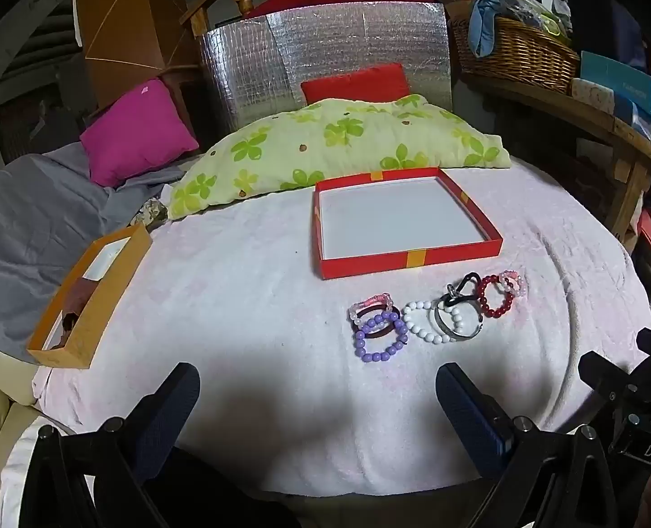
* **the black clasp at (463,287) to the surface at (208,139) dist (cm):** 113.3
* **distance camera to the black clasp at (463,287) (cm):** 32.0
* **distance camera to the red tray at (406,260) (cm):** 35.0
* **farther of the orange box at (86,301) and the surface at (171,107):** surface at (171,107)
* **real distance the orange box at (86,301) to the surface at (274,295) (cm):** 36.5
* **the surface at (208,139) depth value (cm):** 103.2
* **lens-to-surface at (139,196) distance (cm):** 63.9
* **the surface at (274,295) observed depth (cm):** 36.6
